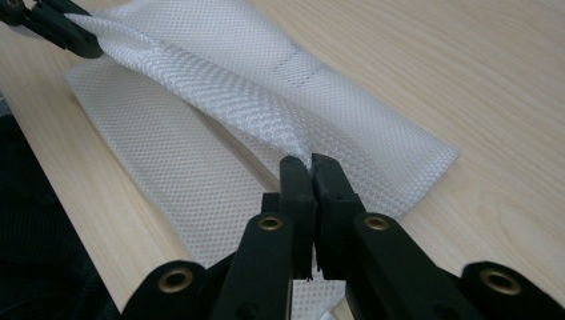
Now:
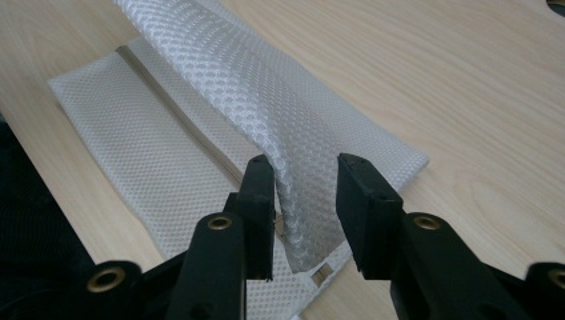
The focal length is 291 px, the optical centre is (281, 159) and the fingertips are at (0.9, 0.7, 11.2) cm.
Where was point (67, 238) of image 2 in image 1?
[70, 239]
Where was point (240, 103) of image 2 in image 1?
[254, 116]
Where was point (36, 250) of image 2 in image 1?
[39, 250]
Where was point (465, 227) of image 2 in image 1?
[490, 254]
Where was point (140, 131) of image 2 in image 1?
[159, 124]
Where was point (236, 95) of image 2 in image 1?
[249, 110]
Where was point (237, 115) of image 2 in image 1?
[254, 127]
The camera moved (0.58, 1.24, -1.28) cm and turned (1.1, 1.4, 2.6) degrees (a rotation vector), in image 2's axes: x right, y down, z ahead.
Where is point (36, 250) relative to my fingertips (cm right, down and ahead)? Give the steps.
Same point in image 1: (39, 250)
Lens distortion: small
Without the rotation = (39, 250) rotated by (-1.1, -1.4, -2.6) degrees = (30, 270)
Parallax in y = 270 - 250 = 20 px
Pixels from centre = 270 - 159 = 111 px
Depth = (focal length * move down - pixels from centre * move ahead) / parallax = (291 * 1.24 - 111 * (-1.28)) / 20 = (360.84 - (-142.08)) / 20 = 502.92 / 20 = 25.1 cm
Right of the camera ~ -21.4 cm
Down from the camera ~ 7.9 cm
Offset = (right, down, depth) - fingertips = (-21.4, 7.9, 25.1) - (0.9, 0.7, 11.2) = (-22.3, 7.2, 13.9) cm
Between the fingers? no
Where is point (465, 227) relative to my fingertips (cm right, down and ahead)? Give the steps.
Same point in image 1: (490, 254)
Lens distortion: small
Without the rotation = (490, 254) rotated by (-1.1, -1.4, -2.6) degrees = (485, 249)
Parallax in y = 249 - 227 = 22 px
Pixels from centre = 249 - 159 = 90 px
Depth = (focal length * move down - pixels from centre * move ahead) / parallax = (291 * 1.24 - 90 * (-1.28)) / 22 = (360.84 - (-115.2)) / 22 = 476.04 / 22 = 21.6 cm
Right of the camera ~ 13.8 cm
Down from the camera ~ 5.1 cm
Offset = (right, down, depth) - fingertips = (13.8, 5.1, 21.6) - (0.9, 0.7, 11.2) = (12.9, 4.4, 10.4) cm
Between the fingers? no
